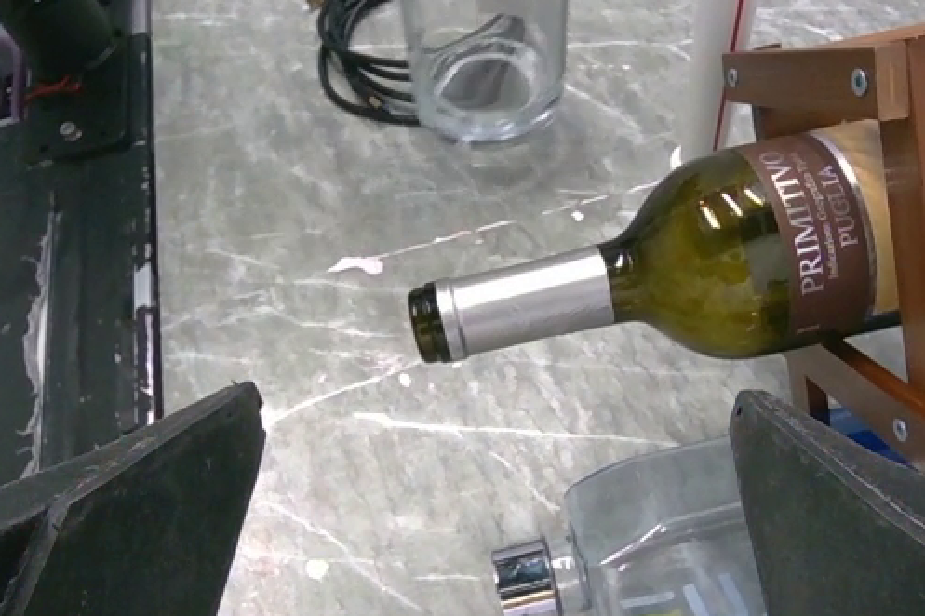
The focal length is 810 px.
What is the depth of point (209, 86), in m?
0.57
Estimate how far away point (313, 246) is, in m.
0.49
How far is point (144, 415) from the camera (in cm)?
44.1
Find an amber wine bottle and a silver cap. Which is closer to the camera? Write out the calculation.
Amber wine bottle: at (747, 265), depth ≈ 25.8 cm
Silver cap: at (522, 562), depth ≈ 30.5 cm
Depths: 25.8 < 30.5
Closer: amber wine bottle
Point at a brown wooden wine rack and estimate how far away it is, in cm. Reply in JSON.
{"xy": [888, 75], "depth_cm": 21.5}
